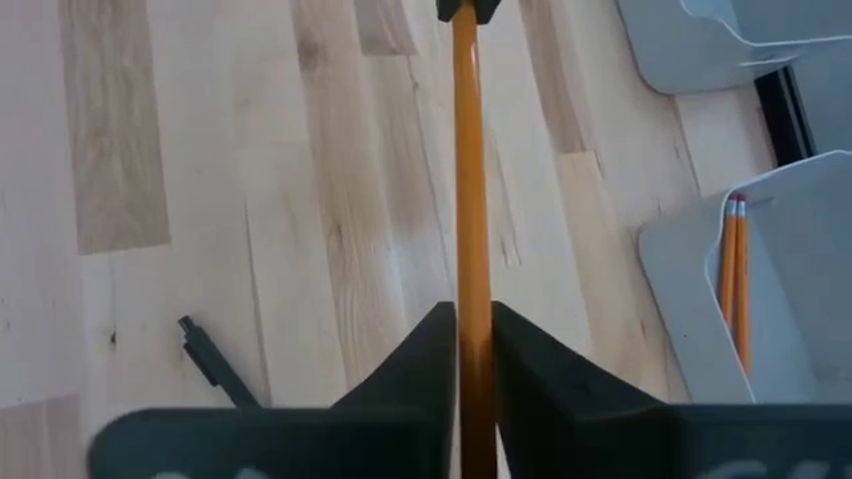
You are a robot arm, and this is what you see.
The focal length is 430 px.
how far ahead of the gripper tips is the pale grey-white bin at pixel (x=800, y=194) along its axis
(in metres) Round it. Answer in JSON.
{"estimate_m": 0.23}

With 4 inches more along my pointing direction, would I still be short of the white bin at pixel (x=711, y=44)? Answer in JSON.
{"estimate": true}

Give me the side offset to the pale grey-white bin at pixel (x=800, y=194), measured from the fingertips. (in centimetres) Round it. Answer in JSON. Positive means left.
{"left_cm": -28}

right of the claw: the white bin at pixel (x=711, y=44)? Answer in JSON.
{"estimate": true}

